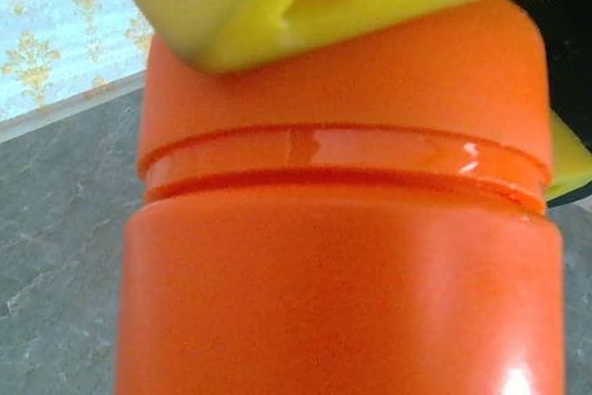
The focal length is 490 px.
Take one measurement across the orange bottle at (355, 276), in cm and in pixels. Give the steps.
Real size ≈ 5.1 cm
Endpoints: (124, 276), (560, 276)
Apparent size = 560 - 124 = 436 px
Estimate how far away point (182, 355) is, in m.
0.050
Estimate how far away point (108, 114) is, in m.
0.490
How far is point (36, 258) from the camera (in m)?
0.350
